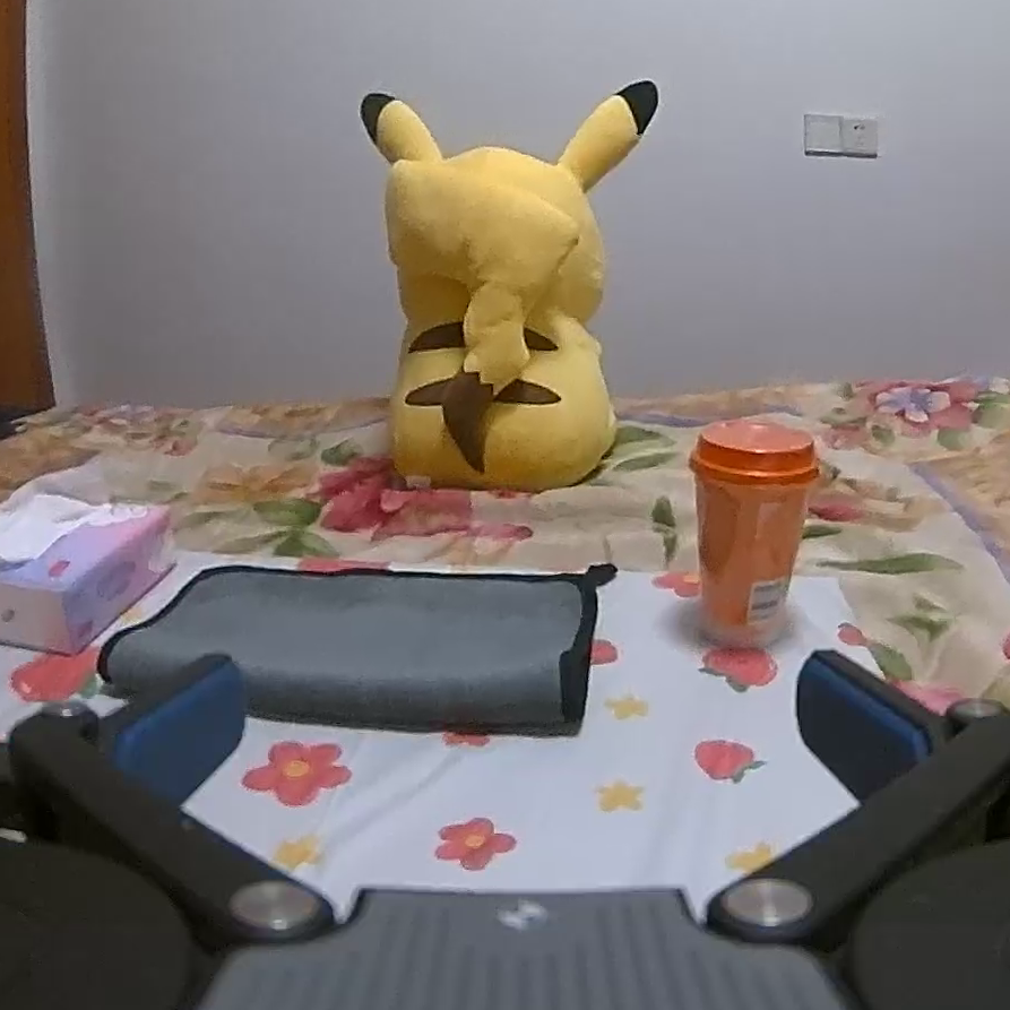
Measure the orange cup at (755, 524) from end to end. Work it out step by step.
Real size ≈ 14.3 cm
Edge pixels: (755, 420), (755, 645)
Apparent size = 645 - 420 = 225 px
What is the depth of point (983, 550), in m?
0.666
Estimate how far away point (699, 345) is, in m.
1.809
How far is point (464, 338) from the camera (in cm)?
83.0
